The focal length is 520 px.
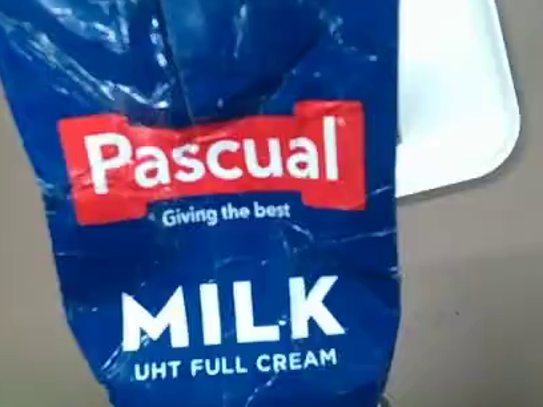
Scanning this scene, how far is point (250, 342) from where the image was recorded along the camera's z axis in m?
0.095

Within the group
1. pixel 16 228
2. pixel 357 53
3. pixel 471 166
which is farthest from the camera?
pixel 16 228

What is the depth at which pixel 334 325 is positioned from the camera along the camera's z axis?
93mm

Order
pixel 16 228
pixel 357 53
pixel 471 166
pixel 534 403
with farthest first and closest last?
1. pixel 16 228
2. pixel 534 403
3. pixel 471 166
4. pixel 357 53

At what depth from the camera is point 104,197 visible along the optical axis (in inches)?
3.51

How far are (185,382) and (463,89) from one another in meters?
0.283

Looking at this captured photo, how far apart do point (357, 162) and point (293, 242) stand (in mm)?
18

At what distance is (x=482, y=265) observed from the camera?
343 millimetres

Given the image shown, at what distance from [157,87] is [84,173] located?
0.76 inches

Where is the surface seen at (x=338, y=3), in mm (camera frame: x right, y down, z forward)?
(10, -30, 79)

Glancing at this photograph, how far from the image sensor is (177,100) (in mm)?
84

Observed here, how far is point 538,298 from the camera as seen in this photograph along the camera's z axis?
337 mm

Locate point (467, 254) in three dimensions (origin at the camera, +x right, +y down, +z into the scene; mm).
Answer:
(134, 35, 345)

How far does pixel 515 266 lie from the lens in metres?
0.338

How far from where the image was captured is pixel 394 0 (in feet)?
0.256

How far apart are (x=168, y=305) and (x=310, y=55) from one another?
5.0 centimetres

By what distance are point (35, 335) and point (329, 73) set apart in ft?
1.494

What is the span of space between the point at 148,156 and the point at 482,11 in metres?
0.287

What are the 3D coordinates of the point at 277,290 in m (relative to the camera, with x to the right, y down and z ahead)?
(0.001, 0.016, 0.093)

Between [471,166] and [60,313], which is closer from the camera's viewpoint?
[471,166]

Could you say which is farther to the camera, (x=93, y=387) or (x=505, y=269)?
(x=93, y=387)

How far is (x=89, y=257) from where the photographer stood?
0.091 metres

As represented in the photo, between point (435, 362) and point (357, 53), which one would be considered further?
point (435, 362)
